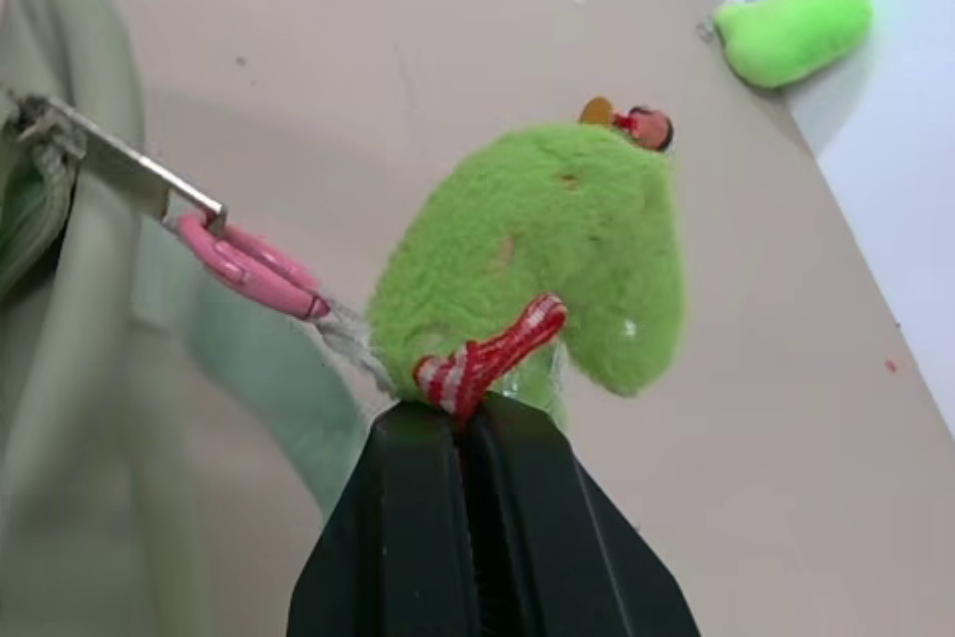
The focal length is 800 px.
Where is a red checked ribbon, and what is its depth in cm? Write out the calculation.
Position in the image: (455, 383)
Edge pixels: (431, 401), (545, 295)
Size in the image = sqrt((545 - 431)^2 + (401 - 295)^2) = 156 px
Real size ≈ 2.0 cm
Depth = focal length * real size / size in the image = 800 * 2.0 / 156 = 10.3 cm
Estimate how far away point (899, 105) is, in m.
0.562
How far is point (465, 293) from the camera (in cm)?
9.6
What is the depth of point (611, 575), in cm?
6.6
